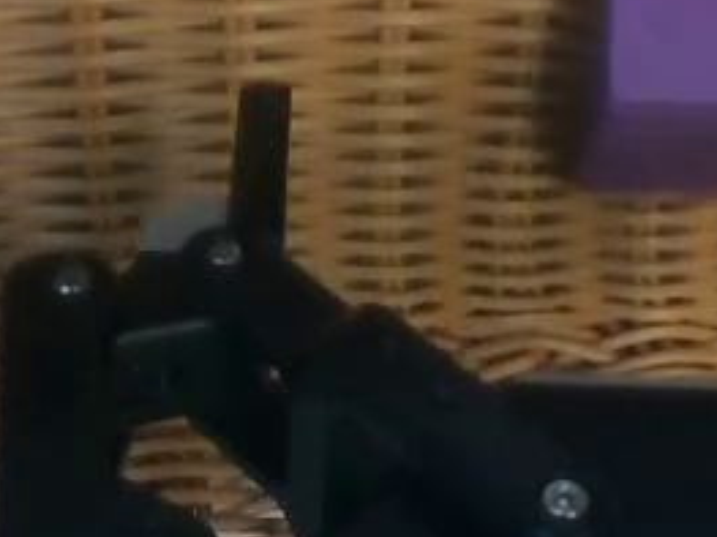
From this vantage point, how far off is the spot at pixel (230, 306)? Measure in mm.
It's 174 mm away.
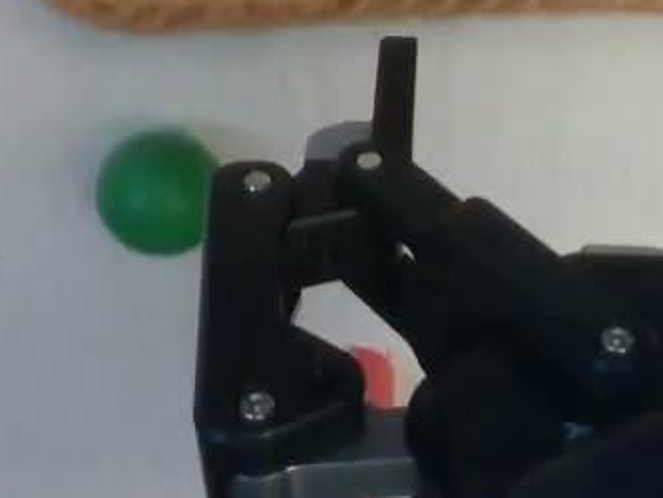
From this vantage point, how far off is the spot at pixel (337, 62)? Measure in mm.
It's 430 mm away.
